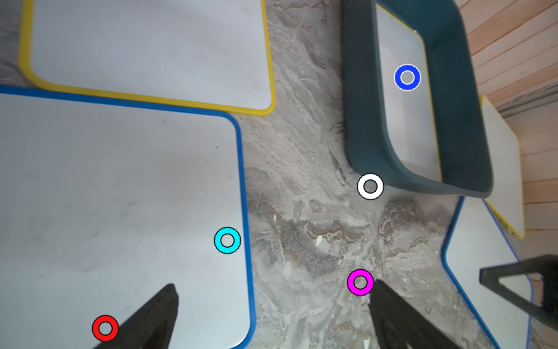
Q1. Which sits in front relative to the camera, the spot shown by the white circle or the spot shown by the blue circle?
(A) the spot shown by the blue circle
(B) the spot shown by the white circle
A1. B

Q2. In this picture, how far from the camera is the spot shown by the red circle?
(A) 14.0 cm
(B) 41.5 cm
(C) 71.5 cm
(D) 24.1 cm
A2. A

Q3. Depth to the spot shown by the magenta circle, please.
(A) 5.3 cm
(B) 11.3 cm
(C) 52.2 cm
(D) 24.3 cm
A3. D

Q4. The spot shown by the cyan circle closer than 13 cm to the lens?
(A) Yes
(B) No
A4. B

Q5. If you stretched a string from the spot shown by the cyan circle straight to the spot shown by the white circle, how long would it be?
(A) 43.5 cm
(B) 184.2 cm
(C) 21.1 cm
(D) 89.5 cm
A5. C

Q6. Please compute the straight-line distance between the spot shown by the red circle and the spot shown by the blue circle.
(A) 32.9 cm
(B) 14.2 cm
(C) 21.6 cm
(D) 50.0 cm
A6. D

